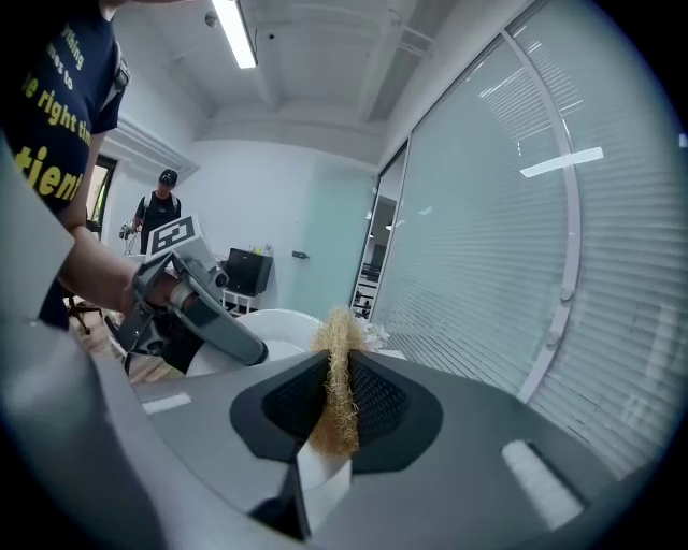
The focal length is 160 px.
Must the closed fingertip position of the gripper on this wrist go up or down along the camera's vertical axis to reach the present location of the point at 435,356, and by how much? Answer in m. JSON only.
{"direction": "down", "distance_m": 0.291}

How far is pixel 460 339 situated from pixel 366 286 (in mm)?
1910

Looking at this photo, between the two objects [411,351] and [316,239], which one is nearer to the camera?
[411,351]

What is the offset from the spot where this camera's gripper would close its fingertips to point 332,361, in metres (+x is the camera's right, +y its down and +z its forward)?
(0.001, 0.004, -0.013)

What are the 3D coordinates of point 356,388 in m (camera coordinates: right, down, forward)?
(0.009, 0.074, 0.087)

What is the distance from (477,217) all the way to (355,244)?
67.40 inches

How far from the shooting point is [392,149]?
1.536 m

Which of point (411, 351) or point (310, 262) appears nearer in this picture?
point (411, 351)

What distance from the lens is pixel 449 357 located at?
484 mm

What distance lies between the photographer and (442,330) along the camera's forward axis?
1.833ft

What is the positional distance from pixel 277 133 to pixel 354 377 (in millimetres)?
2887

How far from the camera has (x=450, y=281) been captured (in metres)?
0.574

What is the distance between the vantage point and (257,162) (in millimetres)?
1873

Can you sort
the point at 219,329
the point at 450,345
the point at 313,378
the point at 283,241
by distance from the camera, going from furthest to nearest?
the point at 283,241, the point at 450,345, the point at 219,329, the point at 313,378

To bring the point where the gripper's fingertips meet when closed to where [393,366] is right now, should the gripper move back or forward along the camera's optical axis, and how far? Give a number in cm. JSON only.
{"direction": "back", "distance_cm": 3.0}

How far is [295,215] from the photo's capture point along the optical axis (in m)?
2.020

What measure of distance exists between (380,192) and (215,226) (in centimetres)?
237.4

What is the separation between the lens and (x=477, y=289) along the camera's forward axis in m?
0.445

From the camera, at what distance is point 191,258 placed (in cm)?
13.1

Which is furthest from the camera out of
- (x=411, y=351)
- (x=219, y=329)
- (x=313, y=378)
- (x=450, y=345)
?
(x=411, y=351)

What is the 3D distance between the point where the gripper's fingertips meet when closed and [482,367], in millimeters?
539

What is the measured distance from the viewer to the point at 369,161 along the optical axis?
2051 millimetres

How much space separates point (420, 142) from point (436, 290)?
1116mm

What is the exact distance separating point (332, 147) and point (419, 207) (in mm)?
1837

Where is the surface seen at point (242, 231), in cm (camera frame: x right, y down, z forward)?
(-135.4, -52.3, 195.9)

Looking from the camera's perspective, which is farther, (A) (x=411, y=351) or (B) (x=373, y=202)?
(B) (x=373, y=202)

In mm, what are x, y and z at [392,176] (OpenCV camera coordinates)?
(668, -1245, 1932)
